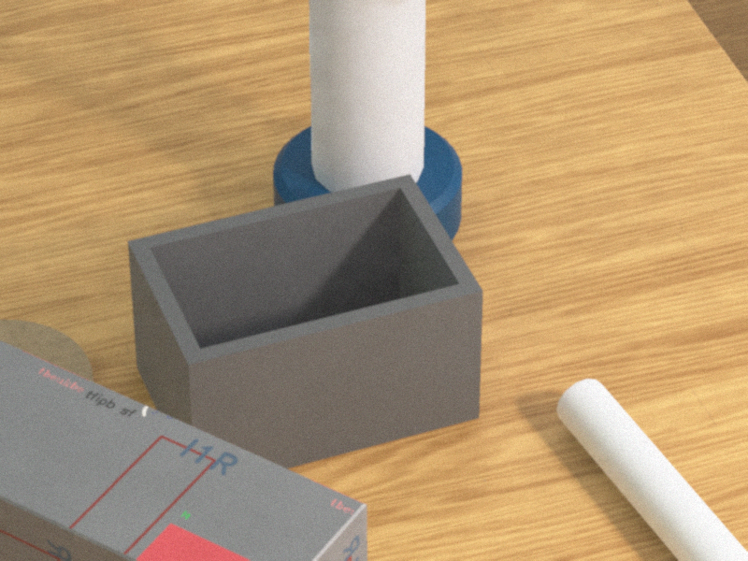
Question: how far is it the point at column 160, row 389 to the bin seen at column 320, row 362
Measure in m.
Answer: 0.09 m

Question: Which one is deeper in the image, the bin seen at column 320, row 362 or the point at column 138, row 560?
Answer: the bin seen at column 320, row 362

Question: How far from the point at column 478, row 418 is the point at column 371, row 443, in m?
Answer: 0.05 m

Question: Checking: how far is the point at column 371, row 443 from my camera right now, in m?
Answer: 1.34 m

Question: Distance of the point at column 160, row 389 from the lens, in m?
Answer: 1.34 m

Question: Depth ordering question: the point at column 409, row 210 in front of the point at column 510, row 7 relative to the camera?
Answer: yes

Question: camera to the point at column 309, row 236 distance pls
Measure in m.
Answer: 1.36 m

